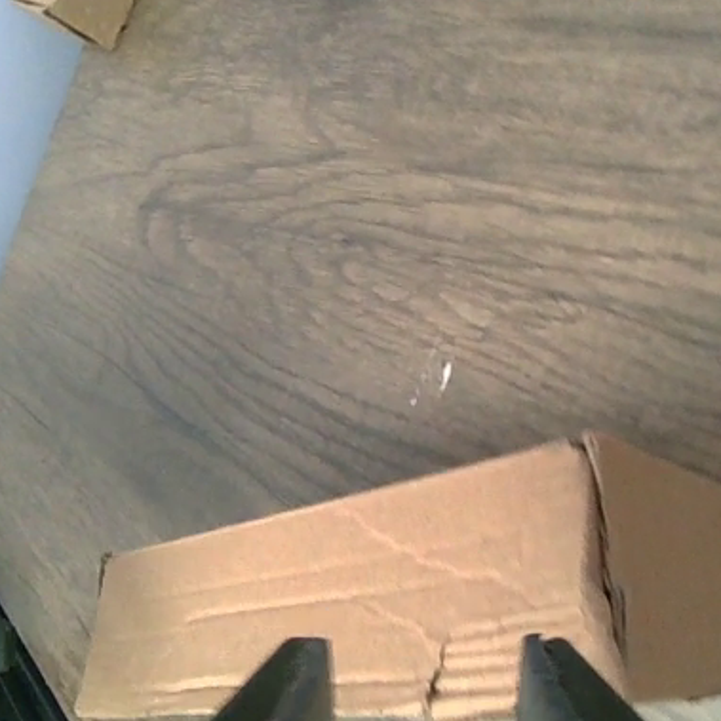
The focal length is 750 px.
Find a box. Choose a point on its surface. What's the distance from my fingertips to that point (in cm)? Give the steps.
Where the fingertips would meet: at (425, 680), depth: about 9.5 cm
Box: at (588, 541), depth: about 13.6 cm
Forward = object depth - fingertip depth = 13.6 - 9.5 = 4.1 cm
Right of the fingertips: about 3.1 cm
Down from the fingertips: about -1.1 cm
Distance = sqrt(forward^2 + right^2 + down^2) = sqrt(4.1^2 + 3.1^2 + (-1.1)^2) = 5.3 cm
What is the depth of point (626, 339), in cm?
24.2
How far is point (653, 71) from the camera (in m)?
0.256
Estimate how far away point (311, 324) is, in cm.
34.7
